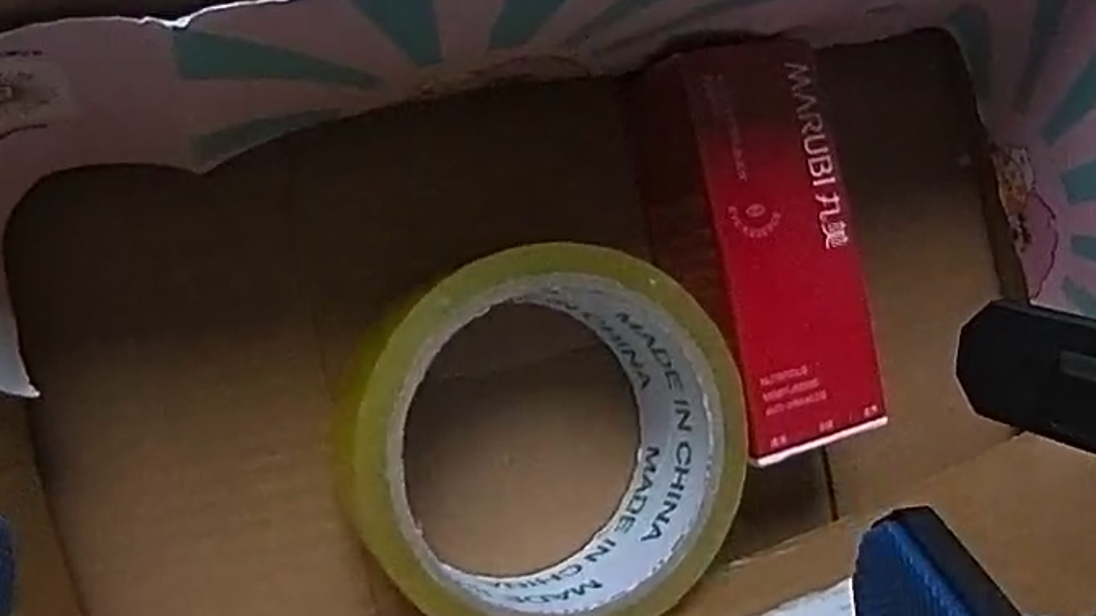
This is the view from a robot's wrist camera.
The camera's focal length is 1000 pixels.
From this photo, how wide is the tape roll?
4 inches
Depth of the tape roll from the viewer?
9 inches
